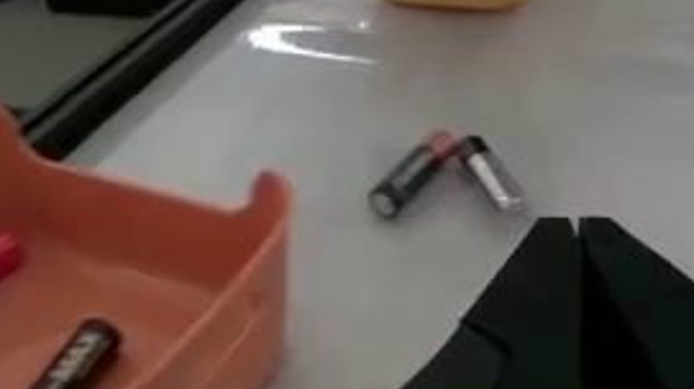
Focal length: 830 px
farther object (pixel (282, 108) | pixel (656, 303))	pixel (282, 108)
depth to pixel (554, 180) (m)	0.338
depth at pixel (638, 198) (m)	0.323
viewer distance to pixel (6, 16) (m)	2.542
camera-to-pixel (37, 180) distance (m)	0.317
range to pixel (119, 372) (m)	0.280
distance from pixel (6, 16) to pixel (119, 372) (m)	2.501
